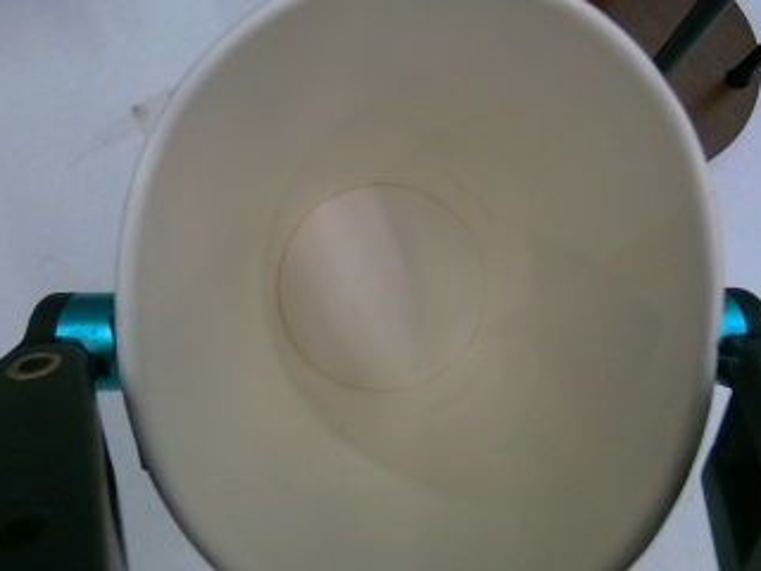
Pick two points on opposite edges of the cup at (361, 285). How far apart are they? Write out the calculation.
Physical span ≈ 8.4 cm
Edge pixels: (120, 285), (721, 285)
Span in the image = 721 - 120 = 601 px
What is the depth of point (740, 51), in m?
0.193
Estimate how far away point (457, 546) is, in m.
0.076
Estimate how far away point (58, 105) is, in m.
0.204
